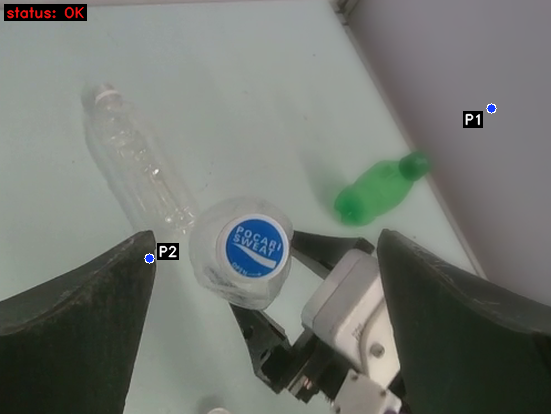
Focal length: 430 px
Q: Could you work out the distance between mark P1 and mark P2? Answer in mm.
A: Approximately 674 millimetres
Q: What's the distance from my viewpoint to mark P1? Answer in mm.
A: Approximately 674 millimetres
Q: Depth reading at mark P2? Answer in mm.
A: Approximately 146 millimetres
